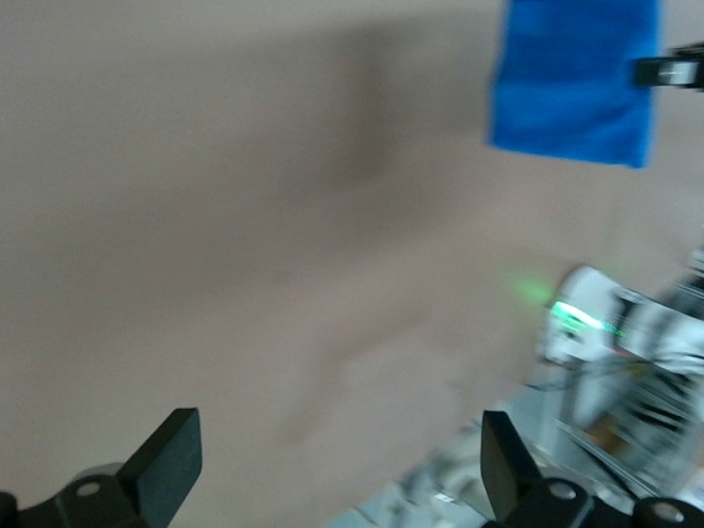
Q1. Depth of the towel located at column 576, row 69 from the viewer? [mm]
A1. 420 mm

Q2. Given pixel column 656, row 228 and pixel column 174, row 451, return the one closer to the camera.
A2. Pixel column 174, row 451

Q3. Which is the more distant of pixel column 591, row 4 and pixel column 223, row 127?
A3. Pixel column 223, row 127

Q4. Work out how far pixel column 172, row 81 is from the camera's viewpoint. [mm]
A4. 447 mm

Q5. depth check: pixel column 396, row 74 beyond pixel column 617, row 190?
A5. No

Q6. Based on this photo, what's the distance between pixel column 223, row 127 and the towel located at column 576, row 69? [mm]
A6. 343 mm

